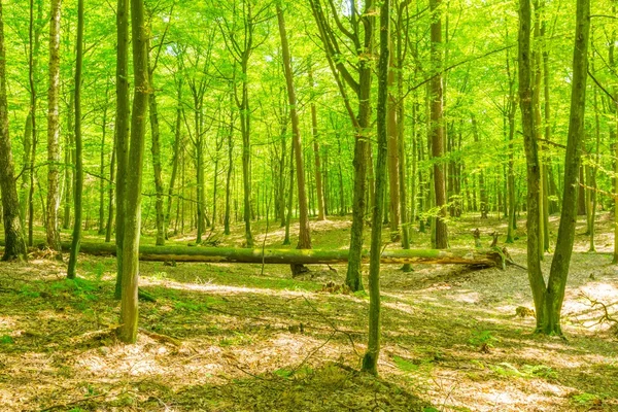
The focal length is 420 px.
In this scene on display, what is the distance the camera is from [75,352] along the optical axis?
4.03 m

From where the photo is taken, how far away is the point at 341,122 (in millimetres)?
26969

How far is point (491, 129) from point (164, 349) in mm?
28016

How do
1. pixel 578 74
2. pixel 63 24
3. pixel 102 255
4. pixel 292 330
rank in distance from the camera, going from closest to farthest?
pixel 292 330, pixel 578 74, pixel 102 255, pixel 63 24

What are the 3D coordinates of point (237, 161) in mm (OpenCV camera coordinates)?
(-6128, -3836, 35938)

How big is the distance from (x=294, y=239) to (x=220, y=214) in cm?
1904

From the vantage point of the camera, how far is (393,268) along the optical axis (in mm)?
15352

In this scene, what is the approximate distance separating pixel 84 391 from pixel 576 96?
7.91 metres

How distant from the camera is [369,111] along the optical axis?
8.72 m

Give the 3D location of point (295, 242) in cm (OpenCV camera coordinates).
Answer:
(-74, 195, 2234)

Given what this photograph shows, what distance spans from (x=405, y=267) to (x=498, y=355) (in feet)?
28.8

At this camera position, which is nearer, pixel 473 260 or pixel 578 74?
pixel 578 74

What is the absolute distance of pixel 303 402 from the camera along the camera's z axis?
3.55m

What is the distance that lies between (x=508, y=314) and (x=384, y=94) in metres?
7.57

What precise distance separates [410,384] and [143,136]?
3.68 meters

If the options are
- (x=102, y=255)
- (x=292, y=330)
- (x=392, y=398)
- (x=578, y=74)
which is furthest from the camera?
(x=102, y=255)

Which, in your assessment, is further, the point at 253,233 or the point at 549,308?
the point at 253,233

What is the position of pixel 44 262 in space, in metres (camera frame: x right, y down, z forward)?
(-5.44, 1.16, 8.64)

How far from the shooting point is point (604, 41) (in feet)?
48.3

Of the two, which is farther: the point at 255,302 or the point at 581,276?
the point at 581,276

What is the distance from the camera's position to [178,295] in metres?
7.28

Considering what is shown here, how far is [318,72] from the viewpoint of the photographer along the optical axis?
22.6 meters

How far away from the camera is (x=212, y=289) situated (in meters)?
8.52
